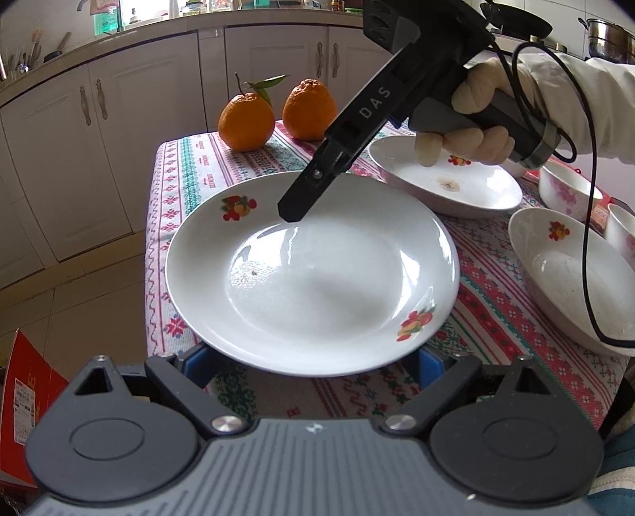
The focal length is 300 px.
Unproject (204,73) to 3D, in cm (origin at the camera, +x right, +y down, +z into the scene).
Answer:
(-36.6, -64.0, 77.6)

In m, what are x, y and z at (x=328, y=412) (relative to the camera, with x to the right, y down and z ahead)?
(0.007, 0.072, 0.135)

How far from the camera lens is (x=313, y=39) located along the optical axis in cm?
84.5

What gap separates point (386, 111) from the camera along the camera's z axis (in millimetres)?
137

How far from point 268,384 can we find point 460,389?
101 mm

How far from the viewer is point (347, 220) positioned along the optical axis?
0.731 ft

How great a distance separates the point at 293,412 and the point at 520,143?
0.237m

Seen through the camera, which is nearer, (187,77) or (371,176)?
(371,176)

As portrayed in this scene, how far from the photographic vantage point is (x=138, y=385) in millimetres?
82

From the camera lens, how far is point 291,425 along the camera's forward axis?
59 millimetres

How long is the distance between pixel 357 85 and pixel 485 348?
3.921ft

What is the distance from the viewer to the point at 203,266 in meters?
0.177

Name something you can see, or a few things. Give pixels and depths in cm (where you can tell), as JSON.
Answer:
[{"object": "white deep plate", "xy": [317, 278], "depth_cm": 18.7}, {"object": "pink-flowered bowl", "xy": [568, 190]}, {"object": "patterned tablecloth", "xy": [190, 170], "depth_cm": 32.9}]

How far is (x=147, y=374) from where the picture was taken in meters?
0.083

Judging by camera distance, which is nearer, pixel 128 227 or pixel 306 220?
pixel 306 220

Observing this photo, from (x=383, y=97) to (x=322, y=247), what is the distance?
0.108 metres

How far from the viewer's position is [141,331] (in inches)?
32.55

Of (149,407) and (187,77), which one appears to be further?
(187,77)
